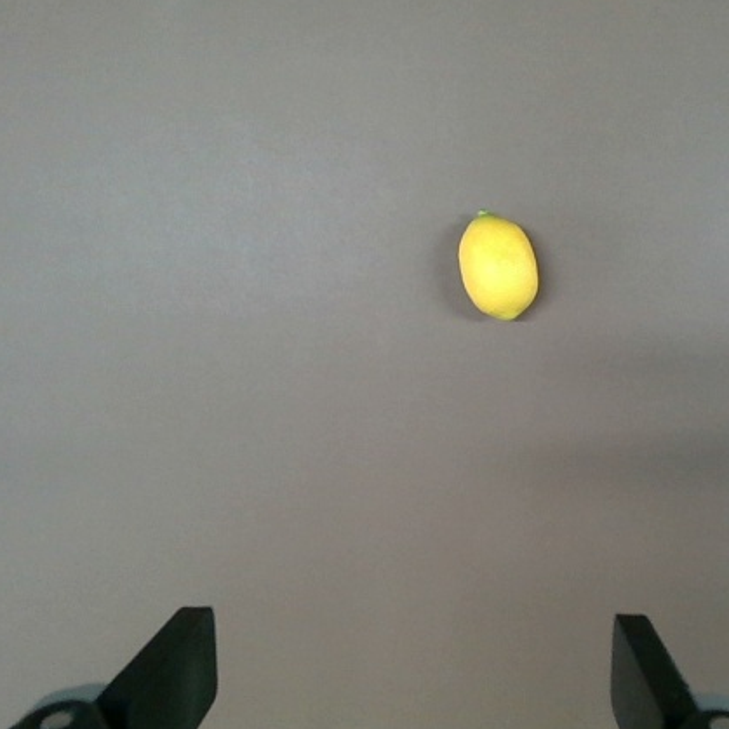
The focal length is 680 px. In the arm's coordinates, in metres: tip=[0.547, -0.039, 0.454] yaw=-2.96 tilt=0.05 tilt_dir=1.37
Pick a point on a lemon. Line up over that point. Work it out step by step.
Lemon: at (496, 253)
Where the gripper would land: (455, 393)
Error right in the image ≈ 0.038 m
Error up in the image ≈ 0.122 m
Image right, in the arm's axes = (cos(yaw), sin(yaw)) = (cos(-2.96), sin(-2.96)) = (-0.984, -0.181)
Image up, in the arm's axes = (-sin(yaw), cos(yaw)) = (0.181, -0.984)
Move = error right × image right + error up × image up = 0.038 × (-0.984, -0.181) + 0.122 × (0.181, -0.984) = (-0.015, -0.127) m
New position = tip + move = (0.547, -0.039) + (-0.015, -0.127) = (0.532, -0.166) m
Length of the move = √((-0.015)² + (-0.127)²) = 0.128 m
Lined up already (within 0.02 m)? 0.128 ≥ 0.02, so no
